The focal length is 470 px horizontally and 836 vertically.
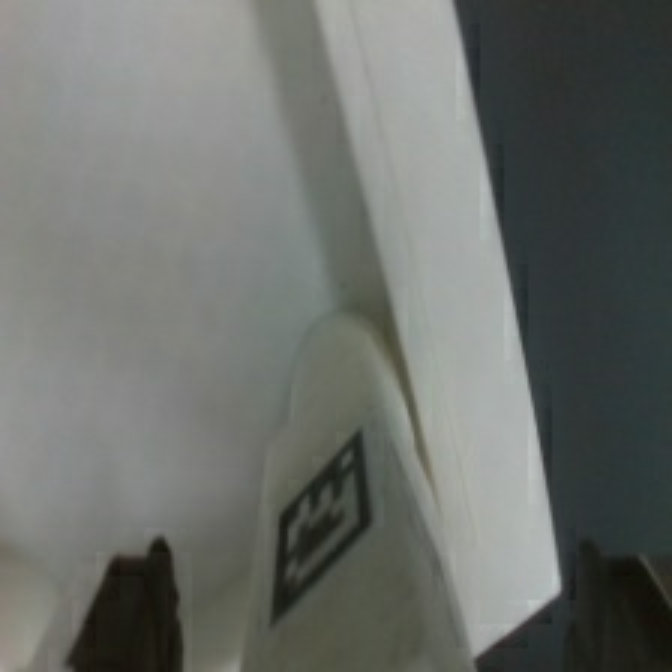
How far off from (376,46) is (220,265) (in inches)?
2.36

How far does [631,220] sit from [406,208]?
0.080 m

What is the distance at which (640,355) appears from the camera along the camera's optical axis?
0.152m

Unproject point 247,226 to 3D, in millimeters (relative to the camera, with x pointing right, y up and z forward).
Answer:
(-27, 17, 136)

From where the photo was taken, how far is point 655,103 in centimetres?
13.9

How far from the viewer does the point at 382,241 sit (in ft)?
0.367

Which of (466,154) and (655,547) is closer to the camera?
(466,154)

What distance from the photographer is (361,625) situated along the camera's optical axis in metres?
0.068

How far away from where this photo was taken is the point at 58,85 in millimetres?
127

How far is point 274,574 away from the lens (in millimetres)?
84

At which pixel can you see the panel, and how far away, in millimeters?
[151,271], 137 millimeters

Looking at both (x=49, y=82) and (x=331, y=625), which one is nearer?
(x=331, y=625)

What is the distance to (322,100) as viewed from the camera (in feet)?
0.429

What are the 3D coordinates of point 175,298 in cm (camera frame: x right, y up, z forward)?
(-4.8, 0.5, 13.9)

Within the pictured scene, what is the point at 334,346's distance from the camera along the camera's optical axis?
0.125 meters

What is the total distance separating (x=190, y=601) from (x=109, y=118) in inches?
3.43

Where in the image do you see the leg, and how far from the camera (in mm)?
(361, 496), 84 mm

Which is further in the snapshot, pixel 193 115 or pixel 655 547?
pixel 655 547

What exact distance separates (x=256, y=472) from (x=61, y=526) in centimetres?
6.2
